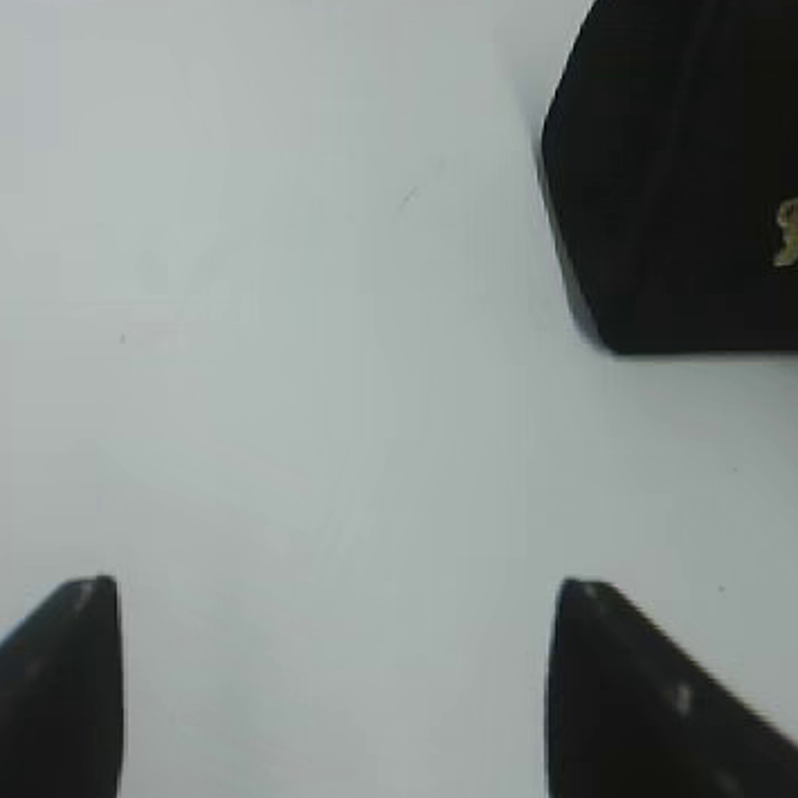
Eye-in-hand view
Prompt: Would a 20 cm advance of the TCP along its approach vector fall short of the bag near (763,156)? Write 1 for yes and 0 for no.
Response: 1

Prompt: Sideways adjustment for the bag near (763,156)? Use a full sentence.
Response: Measured sideways from the fingers, the position of the bag near (763,156) is 15.3 cm right.

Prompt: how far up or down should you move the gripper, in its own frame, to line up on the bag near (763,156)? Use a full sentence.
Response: On the wrist cam picture, the bag near (763,156) is away from where the fingers aim, vertically, by 0.6 cm up.

